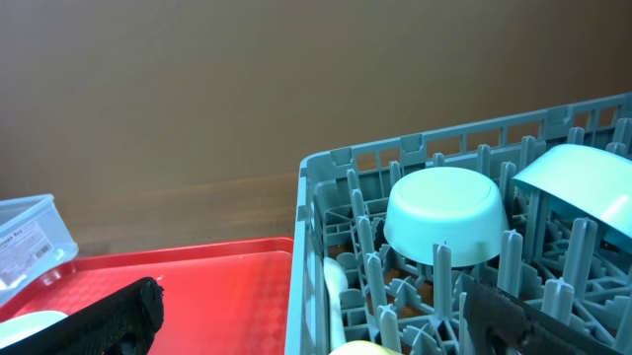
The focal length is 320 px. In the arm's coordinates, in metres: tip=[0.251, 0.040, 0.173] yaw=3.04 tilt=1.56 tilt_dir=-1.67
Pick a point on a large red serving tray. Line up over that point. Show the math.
Large red serving tray: pixel (222, 279)
Going straight down, the gripper lands: below the picture
Offset right in the picture ≈ -0.154 m
Offset up in the picture ≈ 0.230 m
Picture right, in the arm's axes = (cos(yaw), sin(yaw)) = (cos(3.04), sin(3.04)) = (-0.995, 0.101)
Picture up, in the arm's axes = (-sin(yaw), cos(yaw)) = (-0.101, -0.995)
Move = offset right × picture right + offset up × picture up = -0.154 × (-0.995, 0.101) + 0.230 × (-0.101, -0.995) = (0.130, -0.244) m
New position = tip + move = (0.251, 0.040) + (0.130, -0.244) = (0.381, -0.204) m
Distance to move = √(0.130² + (-0.244)²) = 0.276 m
Lined up already (within 0.02 m)? 0.276 ≥ 0.02, so no
